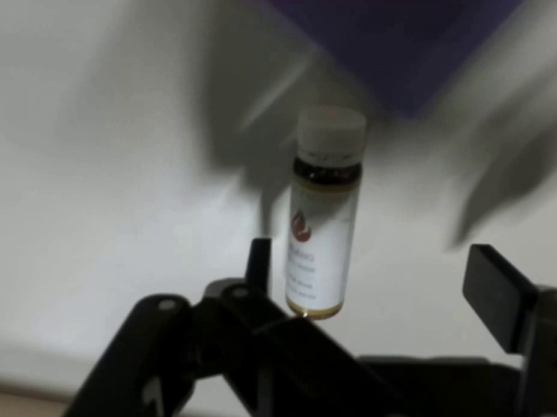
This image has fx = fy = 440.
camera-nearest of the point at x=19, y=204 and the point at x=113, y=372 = point at x=113, y=372
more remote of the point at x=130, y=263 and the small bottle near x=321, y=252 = point at x=130, y=263
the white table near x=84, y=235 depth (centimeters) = 18.1
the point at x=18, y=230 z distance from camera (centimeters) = 17.9
